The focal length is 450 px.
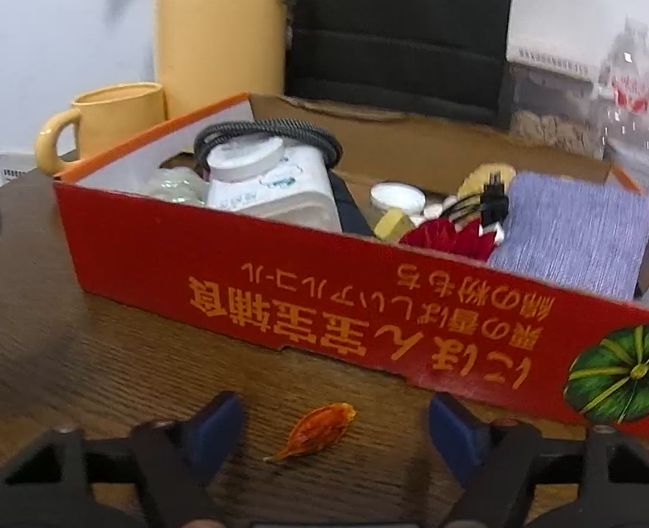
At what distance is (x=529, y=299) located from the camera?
0.488 feet

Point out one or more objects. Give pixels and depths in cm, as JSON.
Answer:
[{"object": "wooden bench", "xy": [5, 342], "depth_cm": 19.8}, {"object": "dried orange petal", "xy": [314, 430], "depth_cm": 15.8}]

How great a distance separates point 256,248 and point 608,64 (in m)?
0.542

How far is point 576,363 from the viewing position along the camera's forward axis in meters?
0.155

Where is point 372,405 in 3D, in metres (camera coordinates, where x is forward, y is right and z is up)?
(0.183, 0.020, -0.060)

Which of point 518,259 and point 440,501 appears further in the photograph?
point 518,259

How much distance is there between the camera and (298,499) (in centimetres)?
14.3

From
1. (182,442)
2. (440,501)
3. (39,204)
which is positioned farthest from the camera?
(39,204)

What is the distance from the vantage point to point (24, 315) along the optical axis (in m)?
0.218

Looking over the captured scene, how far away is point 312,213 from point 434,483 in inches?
4.82

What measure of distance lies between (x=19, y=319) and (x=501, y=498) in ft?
0.847

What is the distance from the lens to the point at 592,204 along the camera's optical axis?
232 millimetres

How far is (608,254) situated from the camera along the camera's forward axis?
0.684 feet

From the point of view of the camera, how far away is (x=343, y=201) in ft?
0.987

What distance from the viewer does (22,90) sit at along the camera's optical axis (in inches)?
34.34

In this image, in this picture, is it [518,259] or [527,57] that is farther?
[527,57]

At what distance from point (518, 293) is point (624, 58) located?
1.644ft

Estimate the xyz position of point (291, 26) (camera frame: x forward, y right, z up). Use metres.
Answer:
(0.503, -0.042, 0.297)
